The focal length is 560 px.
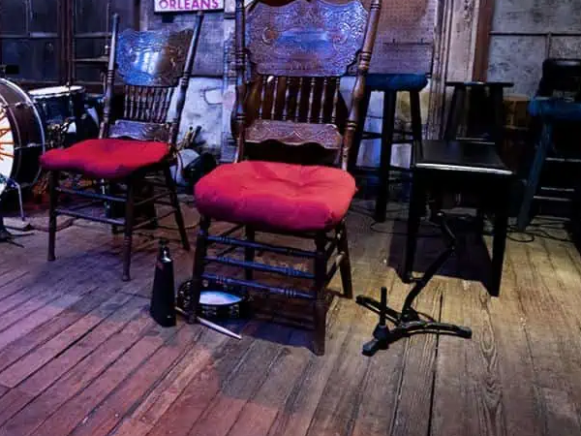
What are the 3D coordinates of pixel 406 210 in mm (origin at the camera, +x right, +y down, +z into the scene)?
(802, -72, 4400)

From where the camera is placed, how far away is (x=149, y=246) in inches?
130

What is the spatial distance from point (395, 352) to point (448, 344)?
9.3 inches

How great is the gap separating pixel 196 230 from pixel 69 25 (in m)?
2.79

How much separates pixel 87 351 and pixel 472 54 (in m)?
3.50

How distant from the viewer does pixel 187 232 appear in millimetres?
3645

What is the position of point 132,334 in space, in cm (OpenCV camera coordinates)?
(-65, 47, 227)

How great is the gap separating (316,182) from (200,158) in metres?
2.28

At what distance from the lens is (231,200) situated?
213 centimetres

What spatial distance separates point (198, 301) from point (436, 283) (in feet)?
4.15

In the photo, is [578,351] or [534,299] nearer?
[578,351]

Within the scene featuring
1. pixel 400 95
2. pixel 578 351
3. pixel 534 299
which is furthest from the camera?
pixel 400 95

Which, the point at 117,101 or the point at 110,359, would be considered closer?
the point at 110,359

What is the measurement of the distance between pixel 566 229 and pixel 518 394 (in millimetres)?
2303

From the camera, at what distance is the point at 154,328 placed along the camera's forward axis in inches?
92.2

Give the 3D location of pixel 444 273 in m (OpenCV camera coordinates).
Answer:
(0.77, 0.27, 3.21)

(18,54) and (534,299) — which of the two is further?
(18,54)

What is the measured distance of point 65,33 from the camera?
16.5 feet

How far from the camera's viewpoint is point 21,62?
207 inches

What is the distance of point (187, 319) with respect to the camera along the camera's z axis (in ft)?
7.96

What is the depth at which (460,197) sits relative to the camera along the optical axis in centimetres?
450

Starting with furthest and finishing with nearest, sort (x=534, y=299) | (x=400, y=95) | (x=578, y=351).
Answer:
(x=400, y=95)
(x=534, y=299)
(x=578, y=351)

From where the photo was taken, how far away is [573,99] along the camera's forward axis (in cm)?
393
